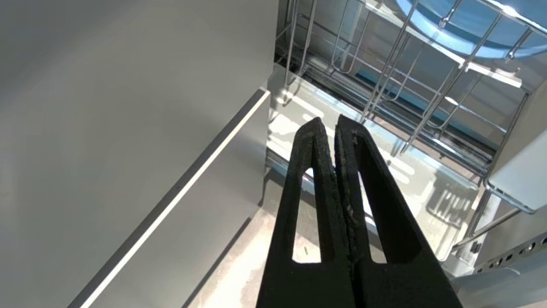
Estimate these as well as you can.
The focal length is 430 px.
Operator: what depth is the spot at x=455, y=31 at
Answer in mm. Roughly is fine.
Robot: 416
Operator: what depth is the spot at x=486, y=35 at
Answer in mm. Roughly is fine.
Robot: 387
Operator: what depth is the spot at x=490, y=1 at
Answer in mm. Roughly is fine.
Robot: 362
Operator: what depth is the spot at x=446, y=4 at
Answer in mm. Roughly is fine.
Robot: 407
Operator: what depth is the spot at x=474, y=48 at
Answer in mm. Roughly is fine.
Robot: 401
